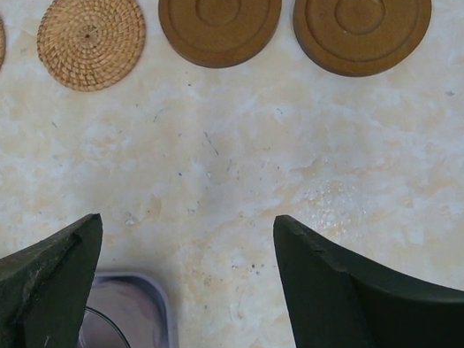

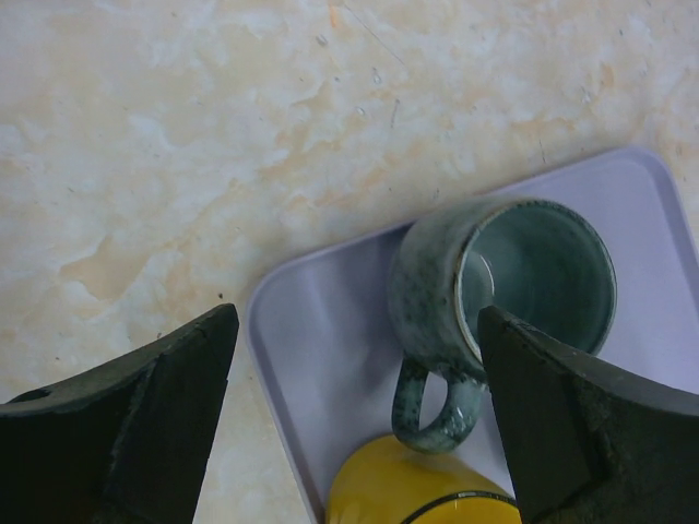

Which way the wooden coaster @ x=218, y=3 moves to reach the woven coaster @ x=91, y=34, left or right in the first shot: left.
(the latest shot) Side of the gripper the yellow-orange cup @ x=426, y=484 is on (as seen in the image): right
